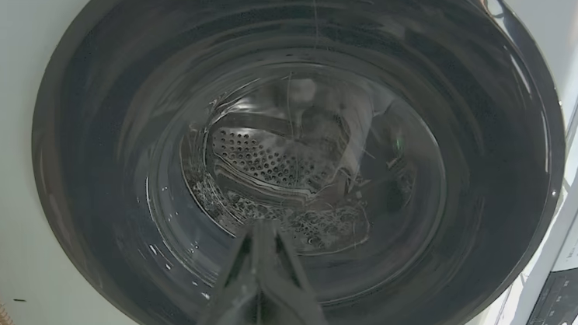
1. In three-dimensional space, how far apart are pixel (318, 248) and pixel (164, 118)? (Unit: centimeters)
As the crow flies, pixel (318, 248) to pixel (164, 118) is 22.8 cm.
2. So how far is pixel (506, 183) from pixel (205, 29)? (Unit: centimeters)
The 3D distance between pixel (506, 183) and pixel (205, 29) comes to 27.1 cm.
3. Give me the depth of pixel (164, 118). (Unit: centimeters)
From the look of it, pixel (164, 118) is 33.9 cm from the camera.
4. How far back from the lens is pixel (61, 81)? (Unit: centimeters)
Along the camera's viewing axis, pixel (61, 81) is 29.4 cm out.
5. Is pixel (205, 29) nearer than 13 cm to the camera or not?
No.
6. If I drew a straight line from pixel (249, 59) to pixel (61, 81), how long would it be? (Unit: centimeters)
A straight line from pixel (249, 59) to pixel (61, 81) would be 14.8 cm long.
